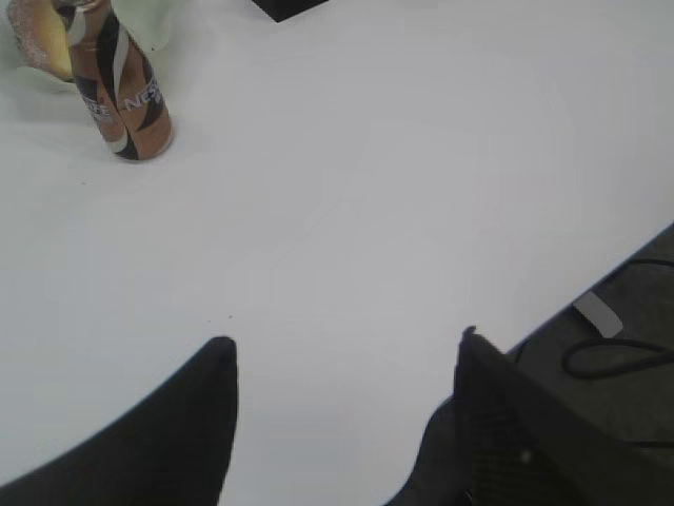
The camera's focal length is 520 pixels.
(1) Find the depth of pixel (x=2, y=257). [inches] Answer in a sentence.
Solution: The camera sees pixel (x=2, y=257) at a depth of 15.7 inches.
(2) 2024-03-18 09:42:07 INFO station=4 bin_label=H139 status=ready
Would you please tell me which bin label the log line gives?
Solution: The bin label in the log line is H139.
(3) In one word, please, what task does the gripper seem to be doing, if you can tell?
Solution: Unclear
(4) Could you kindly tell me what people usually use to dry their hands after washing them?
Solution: A towel
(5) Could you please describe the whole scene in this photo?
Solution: A white tabletop fills most of the view, with a brown printed can and what looks like a piece of bread in pale wrapping near the upper left. Part of a black object shows at the top edge, and dark cables lie beyond the table on the right. Two dark gripper fingers reach in from the bottom.
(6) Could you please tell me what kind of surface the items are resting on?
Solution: They are resting on a smooth, white tabletop.
